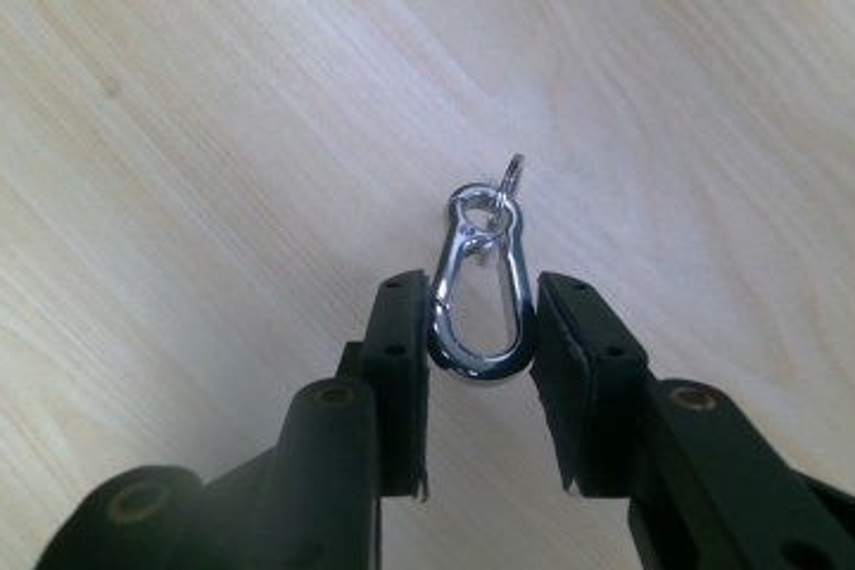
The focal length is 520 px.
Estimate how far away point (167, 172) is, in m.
0.15
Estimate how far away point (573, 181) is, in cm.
15.4
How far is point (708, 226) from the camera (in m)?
0.15
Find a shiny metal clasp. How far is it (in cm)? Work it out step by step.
Location: (469, 241)
Edges: (438, 267), (526, 267)
Size in pixels = 526 − 438 = 88 px
Actual size ≈ 2.0 cm
Distance = focal length × actual size ÷ size in pixels = 520 × 2.0 ÷ 88 = 11.8 cm
